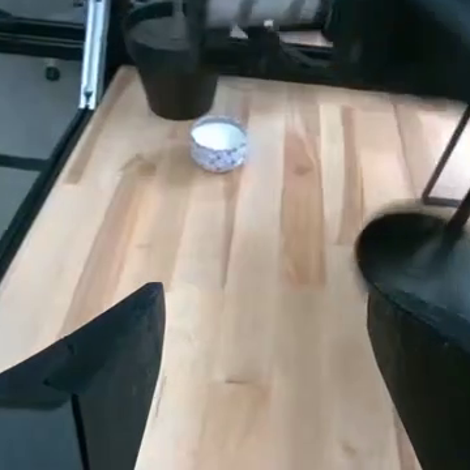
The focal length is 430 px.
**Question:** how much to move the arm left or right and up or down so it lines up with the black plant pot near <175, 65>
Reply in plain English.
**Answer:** 74mm to the left and 64mm up to line up with the black plant pot near <175, 65>.

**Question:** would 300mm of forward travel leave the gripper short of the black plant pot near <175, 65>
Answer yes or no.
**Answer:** Yes

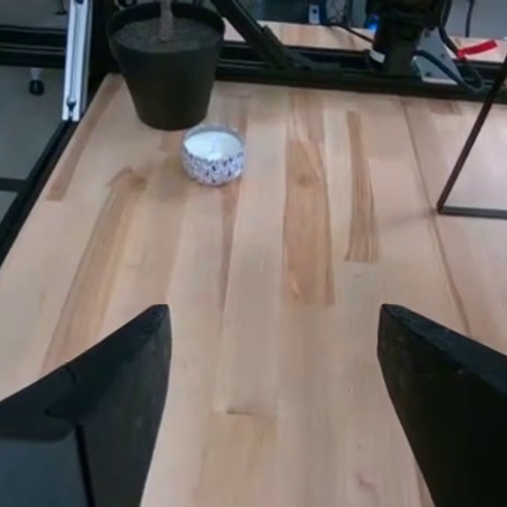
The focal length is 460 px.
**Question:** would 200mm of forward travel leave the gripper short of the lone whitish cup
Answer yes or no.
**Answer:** Yes

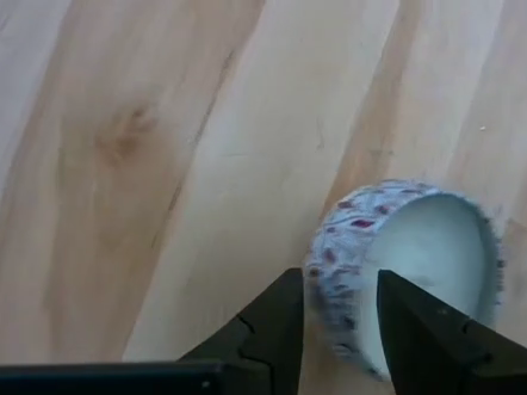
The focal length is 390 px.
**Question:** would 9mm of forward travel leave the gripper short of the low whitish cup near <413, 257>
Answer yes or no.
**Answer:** Yes

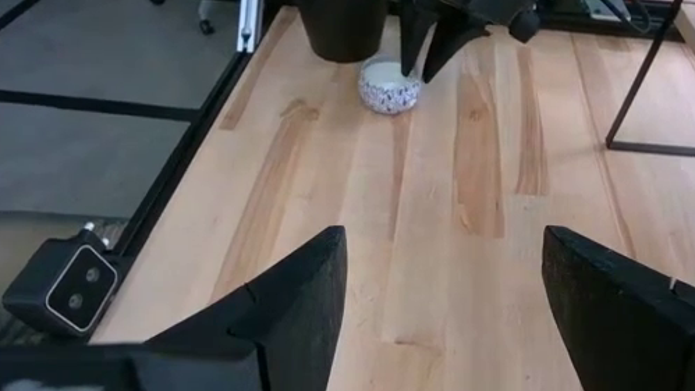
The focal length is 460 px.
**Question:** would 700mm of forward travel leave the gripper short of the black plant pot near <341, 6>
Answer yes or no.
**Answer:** No

